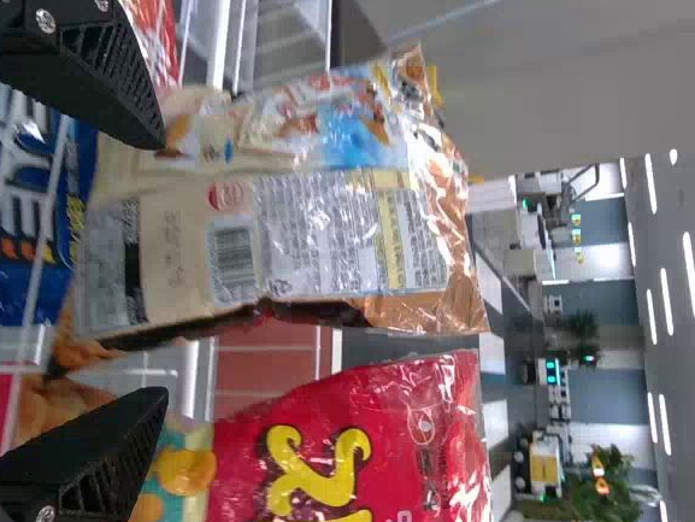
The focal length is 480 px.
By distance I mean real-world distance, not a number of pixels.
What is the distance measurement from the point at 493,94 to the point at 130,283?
1.58 metres

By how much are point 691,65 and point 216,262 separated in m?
1.66

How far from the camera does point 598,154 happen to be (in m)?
1.81

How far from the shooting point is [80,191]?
291mm

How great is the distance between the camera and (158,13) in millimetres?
326

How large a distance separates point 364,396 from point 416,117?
0.14m

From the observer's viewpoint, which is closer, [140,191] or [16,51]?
[16,51]

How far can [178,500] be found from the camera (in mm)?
177

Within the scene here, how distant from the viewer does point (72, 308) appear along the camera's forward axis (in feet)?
0.69

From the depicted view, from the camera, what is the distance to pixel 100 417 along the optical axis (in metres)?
0.13

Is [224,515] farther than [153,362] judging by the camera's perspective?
No

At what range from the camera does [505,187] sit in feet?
7.18

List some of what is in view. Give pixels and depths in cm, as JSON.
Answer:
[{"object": "beige bag", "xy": [289, 239], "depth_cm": 20.7}, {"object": "red bag", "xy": [363, 461], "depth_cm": 19.1}]

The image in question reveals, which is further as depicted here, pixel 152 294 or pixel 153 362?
pixel 153 362

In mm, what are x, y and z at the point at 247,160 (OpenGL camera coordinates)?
(-46, 46, -218)

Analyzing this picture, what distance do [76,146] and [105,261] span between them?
0.12 m

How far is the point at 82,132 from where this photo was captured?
0.950 ft

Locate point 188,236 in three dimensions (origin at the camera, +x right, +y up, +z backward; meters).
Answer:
(-0.069, 0.011, -0.208)
